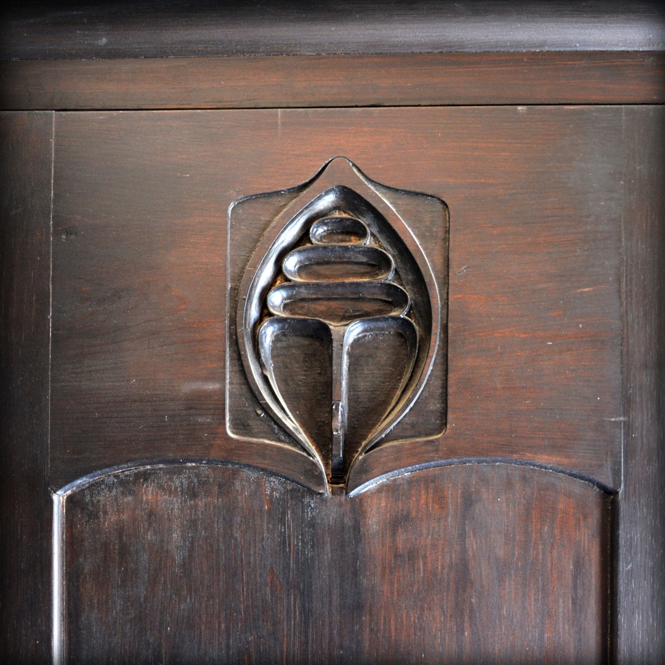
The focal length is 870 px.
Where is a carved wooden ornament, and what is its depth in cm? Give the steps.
Position in the image: (340, 314)
Opposite edges: (332, 484), (346, 160)
Span in pixels = √((346 − 332)² + (484 − 160)²) = 324 px
True span ≈ 17.5 cm
Distance = focal length × true span ÷ span in pixels = 870 × 17.5 ÷ 324 = 47.0 cm
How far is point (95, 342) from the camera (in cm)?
47.0
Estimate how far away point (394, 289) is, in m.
0.464
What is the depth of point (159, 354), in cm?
46.7
